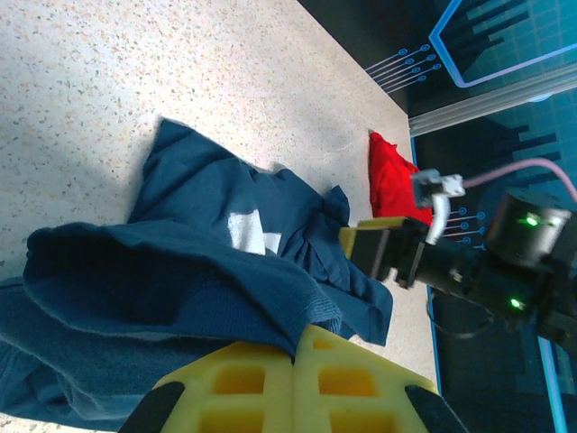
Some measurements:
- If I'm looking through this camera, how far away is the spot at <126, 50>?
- Around 0.316 meters.
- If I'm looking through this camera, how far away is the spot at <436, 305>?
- Around 0.847 meters.
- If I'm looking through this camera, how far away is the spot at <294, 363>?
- Around 0.070 meters.
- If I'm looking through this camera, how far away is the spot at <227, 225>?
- Around 0.329 meters.
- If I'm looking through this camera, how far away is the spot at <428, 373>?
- Around 0.742 meters.
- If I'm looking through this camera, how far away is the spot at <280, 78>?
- Around 0.499 meters.
